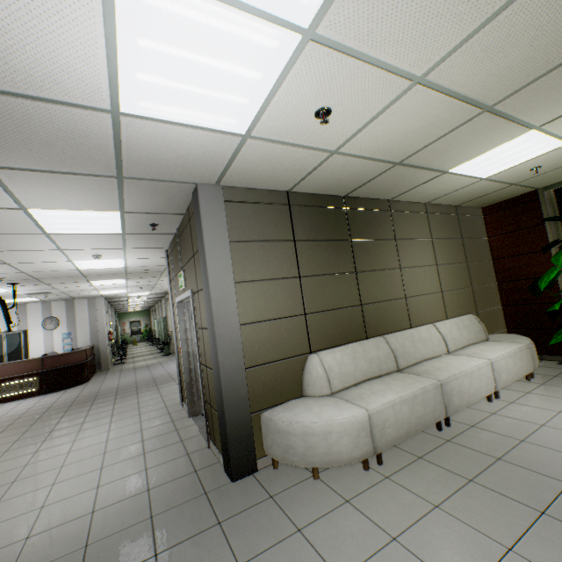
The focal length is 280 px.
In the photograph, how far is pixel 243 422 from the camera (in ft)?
10.2

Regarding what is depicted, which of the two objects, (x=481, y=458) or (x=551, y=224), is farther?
(x=551, y=224)

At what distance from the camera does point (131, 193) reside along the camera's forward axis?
327 cm

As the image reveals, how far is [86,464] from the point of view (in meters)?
3.83

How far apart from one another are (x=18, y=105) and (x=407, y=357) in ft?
15.8

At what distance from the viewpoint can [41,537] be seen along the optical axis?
2.53 metres

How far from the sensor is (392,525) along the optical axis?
2.13 m

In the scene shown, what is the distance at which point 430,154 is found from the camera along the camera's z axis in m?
3.32

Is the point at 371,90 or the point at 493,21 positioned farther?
the point at 371,90

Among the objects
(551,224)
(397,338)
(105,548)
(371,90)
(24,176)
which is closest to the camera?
(371,90)

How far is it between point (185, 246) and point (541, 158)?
17.2 ft

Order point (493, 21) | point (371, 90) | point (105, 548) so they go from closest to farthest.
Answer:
1. point (493, 21)
2. point (371, 90)
3. point (105, 548)

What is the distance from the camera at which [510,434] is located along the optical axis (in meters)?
3.13

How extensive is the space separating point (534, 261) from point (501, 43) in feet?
17.1

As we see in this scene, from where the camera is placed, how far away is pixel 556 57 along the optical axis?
2.07 metres

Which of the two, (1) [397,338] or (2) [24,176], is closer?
(2) [24,176]

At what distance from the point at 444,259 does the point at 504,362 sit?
6.56 feet

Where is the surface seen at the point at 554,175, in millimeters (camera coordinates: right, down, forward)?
(4586, -1774, 4711)

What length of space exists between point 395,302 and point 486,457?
225 centimetres

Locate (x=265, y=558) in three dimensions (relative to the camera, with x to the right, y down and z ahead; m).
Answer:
(-0.11, 1.98, 2.00)

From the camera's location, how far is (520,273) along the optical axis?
574 centimetres

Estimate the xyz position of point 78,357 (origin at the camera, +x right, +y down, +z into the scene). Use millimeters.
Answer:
(-7062, 2681, 9805)

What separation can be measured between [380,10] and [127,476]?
4866 millimetres
